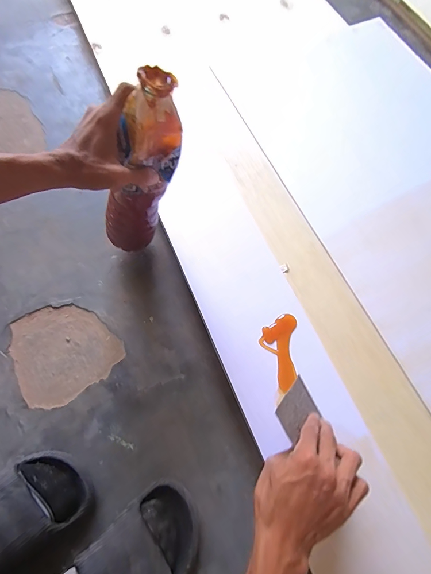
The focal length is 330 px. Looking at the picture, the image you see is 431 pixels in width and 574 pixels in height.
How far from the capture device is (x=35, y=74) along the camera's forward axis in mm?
821

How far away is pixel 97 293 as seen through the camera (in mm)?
596

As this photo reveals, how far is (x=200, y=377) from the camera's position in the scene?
0.54 m

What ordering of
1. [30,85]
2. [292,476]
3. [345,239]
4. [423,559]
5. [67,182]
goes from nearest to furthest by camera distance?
[292,476]
[67,182]
[423,559]
[345,239]
[30,85]

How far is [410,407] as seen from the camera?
49.6 centimetres

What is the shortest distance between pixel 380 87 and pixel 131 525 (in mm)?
1005

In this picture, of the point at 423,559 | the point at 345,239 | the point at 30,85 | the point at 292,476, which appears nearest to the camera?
the point at 292,476

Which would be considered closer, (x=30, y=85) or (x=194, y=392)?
(x=194, y=392)

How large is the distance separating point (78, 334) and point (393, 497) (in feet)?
1.79

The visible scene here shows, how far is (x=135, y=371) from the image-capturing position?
21.31 inches

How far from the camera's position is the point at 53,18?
92.4 cm

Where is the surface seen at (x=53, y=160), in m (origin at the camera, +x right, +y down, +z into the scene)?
(-0.185, -0.145, 0.374)

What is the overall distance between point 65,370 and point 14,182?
0.32 metres

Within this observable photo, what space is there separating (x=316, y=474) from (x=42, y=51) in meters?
1.13

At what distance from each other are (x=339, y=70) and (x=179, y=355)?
2.607 feet

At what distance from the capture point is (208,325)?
54.9cm

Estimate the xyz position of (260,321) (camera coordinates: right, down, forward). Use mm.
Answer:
(75, 58, 541)

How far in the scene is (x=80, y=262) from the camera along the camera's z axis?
2.024 feet

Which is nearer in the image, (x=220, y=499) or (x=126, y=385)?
(x=220, y=499)

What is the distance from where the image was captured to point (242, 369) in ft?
1.69

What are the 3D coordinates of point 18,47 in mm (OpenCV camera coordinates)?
(-511, -623, 849)

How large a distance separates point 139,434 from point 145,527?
0.416ft

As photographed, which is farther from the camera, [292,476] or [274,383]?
[274,383]
